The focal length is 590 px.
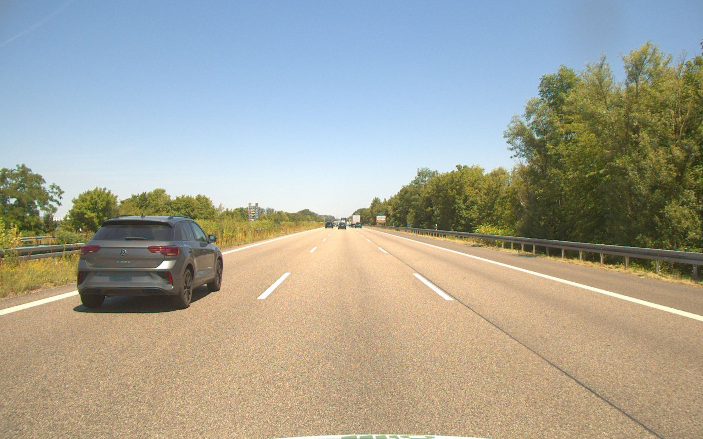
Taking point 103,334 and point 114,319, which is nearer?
point 103,334

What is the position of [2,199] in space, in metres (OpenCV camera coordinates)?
(-34.66, -1.57, 57.71)

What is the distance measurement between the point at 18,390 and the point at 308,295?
7.44 m

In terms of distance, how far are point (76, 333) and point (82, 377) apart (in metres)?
2.37

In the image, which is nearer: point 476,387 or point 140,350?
point 476,387

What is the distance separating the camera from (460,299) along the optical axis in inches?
470

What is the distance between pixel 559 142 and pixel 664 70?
977 cm

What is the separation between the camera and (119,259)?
301 inches

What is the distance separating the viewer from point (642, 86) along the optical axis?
24.2 metres

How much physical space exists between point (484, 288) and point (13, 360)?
10.2m

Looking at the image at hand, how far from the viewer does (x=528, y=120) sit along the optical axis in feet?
122

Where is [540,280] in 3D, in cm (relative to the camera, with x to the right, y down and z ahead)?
(504, 169, 1625)

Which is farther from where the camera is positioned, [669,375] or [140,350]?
[140,350]

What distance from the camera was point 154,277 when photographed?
316 inches

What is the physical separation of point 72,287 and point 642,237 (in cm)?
2295

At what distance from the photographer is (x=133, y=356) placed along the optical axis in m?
6.71

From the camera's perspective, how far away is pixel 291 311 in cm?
1024

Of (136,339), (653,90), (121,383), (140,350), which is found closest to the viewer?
(121,383)

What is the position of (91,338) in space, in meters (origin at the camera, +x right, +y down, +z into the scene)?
(-3.48, 1.54, 7.74)

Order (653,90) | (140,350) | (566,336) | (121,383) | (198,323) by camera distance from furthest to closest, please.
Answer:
(653,90) → (198,323) → (566,336) → (140,350) → (121,383)

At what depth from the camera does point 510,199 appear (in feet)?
174

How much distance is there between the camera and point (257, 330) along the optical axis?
8.36 metres

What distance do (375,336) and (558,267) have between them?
14742mm
